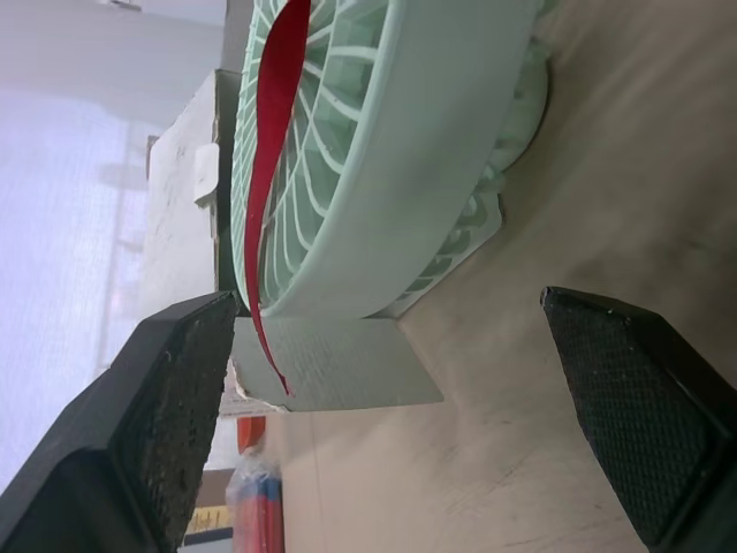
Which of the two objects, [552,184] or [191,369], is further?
[552,184]

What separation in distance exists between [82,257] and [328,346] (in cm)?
87.5

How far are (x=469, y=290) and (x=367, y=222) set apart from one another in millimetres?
88

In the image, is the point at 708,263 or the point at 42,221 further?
the point at 42,221

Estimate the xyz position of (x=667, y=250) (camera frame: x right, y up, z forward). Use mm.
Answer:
(63, 6, 95)

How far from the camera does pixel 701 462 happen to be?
58mm

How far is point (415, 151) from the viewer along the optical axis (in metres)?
0.07

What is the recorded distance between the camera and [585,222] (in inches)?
4.53

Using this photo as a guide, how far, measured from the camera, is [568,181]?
0.12 m

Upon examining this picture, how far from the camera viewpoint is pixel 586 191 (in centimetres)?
11.5

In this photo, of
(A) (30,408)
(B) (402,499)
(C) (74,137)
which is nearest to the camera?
(B) (402,499)

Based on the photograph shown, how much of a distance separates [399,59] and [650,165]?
7.0cm

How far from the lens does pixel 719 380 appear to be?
0.06 meters

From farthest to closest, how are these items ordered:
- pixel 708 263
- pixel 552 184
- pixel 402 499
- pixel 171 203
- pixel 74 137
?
pixel 74 137, pixel 171 203, pixel 402 499, pixel 552 184, pixel 708 263

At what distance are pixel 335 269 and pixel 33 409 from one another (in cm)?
88.7

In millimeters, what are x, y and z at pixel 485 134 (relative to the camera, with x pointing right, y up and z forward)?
(19, 23, 73)

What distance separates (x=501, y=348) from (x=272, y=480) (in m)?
0.36

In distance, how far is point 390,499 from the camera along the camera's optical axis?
0.21m

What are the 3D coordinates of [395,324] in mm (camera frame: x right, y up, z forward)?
(12, -22, 213)

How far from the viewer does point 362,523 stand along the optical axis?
0.796ft

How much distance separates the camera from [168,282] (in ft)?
0.78

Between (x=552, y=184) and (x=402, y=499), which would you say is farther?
(x=402, y=499)
